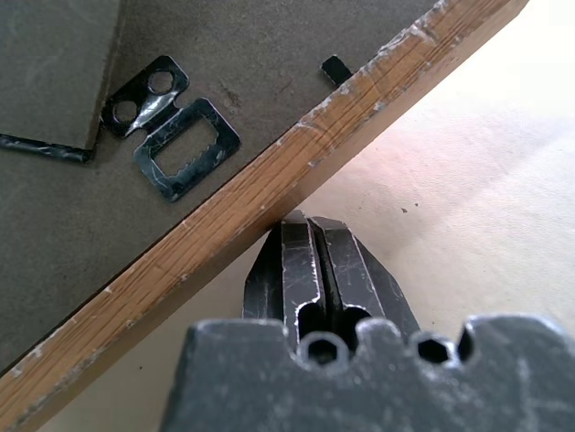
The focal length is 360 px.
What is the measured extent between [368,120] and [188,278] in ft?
0.166

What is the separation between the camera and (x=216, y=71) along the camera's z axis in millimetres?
89

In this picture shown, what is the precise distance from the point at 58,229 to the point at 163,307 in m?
0.034

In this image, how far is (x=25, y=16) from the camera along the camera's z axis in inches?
3.40

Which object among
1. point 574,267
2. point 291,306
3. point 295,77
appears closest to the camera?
point 291,306

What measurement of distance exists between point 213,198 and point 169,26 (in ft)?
0.175

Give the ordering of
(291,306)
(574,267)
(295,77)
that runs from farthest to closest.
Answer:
(574,267) > (295,77) > (291,306)

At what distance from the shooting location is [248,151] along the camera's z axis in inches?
3.24

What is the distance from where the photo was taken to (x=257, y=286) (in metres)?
0.074

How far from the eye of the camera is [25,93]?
0.285 feet

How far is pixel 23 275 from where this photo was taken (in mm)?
83

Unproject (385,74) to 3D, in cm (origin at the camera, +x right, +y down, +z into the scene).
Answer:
(2.0, -2.9, 7.5)

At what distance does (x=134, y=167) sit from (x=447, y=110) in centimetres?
11.0

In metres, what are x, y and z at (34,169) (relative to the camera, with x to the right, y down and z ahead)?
(-0.065, -0.012, 0.090)

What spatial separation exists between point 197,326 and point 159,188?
0.044 m

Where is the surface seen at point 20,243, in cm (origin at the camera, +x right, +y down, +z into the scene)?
(-6.4, 0.7, 8.5)

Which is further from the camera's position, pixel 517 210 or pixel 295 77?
pixel 517 210

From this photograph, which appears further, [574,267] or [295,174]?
[574,267]

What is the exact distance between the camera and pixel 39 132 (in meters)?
0.087

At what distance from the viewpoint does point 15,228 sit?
0.086m

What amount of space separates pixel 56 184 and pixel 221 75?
50 mm

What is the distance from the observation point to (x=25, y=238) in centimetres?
8.5
